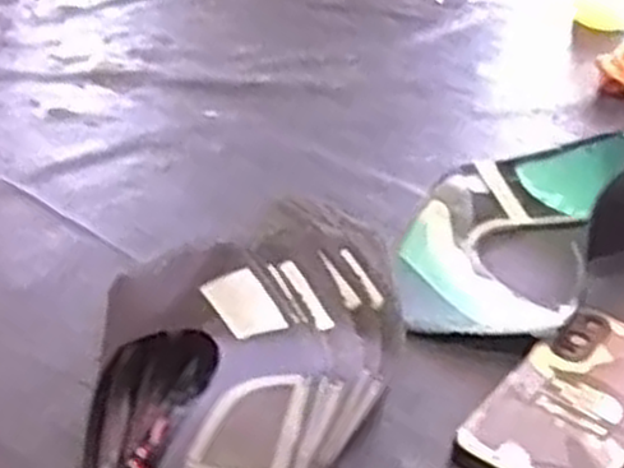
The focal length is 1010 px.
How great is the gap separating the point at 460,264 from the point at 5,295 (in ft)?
0.976

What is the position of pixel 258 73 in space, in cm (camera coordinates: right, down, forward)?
(-5.3, -15.8, 99.1)

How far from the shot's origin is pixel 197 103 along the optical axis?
0.907m

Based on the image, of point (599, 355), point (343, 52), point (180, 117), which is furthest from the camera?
point (343, 52)

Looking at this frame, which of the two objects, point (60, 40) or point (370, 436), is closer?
point (370, 436)

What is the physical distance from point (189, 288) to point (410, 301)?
0.479 ft

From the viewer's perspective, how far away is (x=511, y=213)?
2.413 ft

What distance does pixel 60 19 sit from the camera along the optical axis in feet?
3.600

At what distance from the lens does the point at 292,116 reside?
0.899m

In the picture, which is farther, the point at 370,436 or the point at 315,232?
the point at 315,232

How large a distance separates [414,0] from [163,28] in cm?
28.8

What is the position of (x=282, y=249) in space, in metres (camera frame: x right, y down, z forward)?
(-0.017, 0.009, 0.596)

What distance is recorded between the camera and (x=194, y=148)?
834 mm

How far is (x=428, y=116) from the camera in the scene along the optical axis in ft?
2.954

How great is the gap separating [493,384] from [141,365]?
0.200 metres

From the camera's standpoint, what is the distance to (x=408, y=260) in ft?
2.215

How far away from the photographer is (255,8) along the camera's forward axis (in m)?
1.144

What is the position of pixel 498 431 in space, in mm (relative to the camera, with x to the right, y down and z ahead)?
(100, 106, 543)

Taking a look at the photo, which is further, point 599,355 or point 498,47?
point 498,47

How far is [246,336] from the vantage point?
0.542 metres

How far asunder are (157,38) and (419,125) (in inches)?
12.72

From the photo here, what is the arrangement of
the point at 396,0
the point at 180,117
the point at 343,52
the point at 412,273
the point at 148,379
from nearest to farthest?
the point at 148,379 → the point at 412,273 → the point at 180,117 → the point at 343,52 → the point at 396,0

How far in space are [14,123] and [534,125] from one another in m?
0.451
